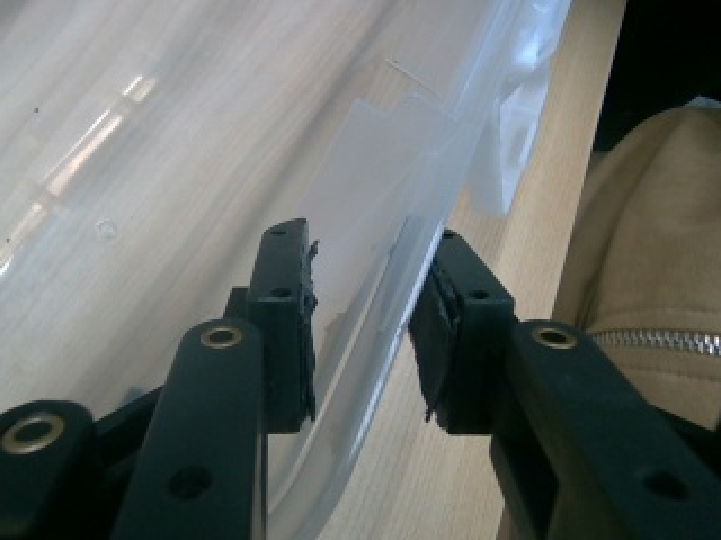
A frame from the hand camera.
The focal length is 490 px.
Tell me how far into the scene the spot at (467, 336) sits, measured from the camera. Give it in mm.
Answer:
It's 82 mm away.
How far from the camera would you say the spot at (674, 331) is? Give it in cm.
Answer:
That's 18 cm.
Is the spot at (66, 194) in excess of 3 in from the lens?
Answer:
yes
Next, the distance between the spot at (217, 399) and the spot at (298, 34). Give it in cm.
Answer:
roughly 20 cm
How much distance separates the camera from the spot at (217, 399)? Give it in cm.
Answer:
The camera is 6 cm from the spot at (217, 399).
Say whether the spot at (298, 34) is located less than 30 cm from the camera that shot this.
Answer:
yes
